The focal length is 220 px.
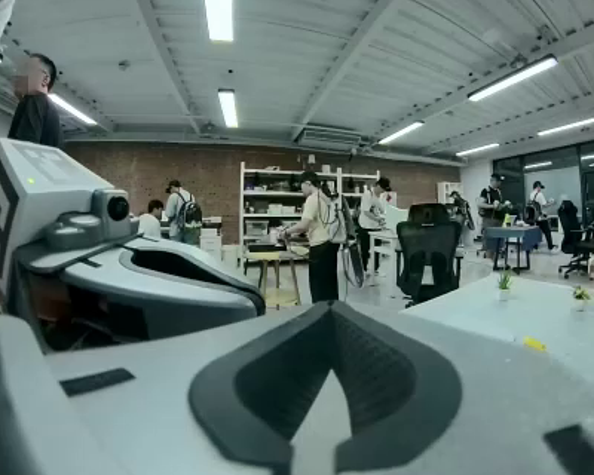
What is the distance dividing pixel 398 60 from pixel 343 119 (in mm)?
1988

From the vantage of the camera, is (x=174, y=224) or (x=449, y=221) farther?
(x=174, y=224)

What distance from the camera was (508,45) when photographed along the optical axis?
1.158 meters

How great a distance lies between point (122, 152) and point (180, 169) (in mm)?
1599

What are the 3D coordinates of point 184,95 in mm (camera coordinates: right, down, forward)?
(-1864, -2146, 2947)

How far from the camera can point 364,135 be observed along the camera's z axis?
15.082 ft

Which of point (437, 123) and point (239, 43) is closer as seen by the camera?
point (239, 43)

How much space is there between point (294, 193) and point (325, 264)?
94.15 inches

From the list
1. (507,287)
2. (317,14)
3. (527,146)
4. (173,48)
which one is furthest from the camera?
(527,146)

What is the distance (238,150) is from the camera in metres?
4.742

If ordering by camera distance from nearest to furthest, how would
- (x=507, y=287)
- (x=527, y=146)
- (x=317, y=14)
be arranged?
(x=507, y=287) → (x=317, y=14) → (x=527, y=146)

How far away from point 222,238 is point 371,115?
4043mm

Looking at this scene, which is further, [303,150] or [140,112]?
[303,150]

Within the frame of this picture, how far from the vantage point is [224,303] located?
11.8 centimetres

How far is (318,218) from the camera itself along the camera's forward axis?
2181mm

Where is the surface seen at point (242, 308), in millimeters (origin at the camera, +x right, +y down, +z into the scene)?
(-29, 38, 121)

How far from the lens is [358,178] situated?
4.861m

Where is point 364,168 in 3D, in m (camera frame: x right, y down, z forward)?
(1.569, -1.593, 4.840)

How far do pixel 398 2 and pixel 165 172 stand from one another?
5.234 m

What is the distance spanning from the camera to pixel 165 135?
4.380m

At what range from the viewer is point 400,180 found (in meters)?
4.903

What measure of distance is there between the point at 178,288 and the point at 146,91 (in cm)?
423.2

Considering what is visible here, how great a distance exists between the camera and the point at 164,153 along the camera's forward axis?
456.1cm
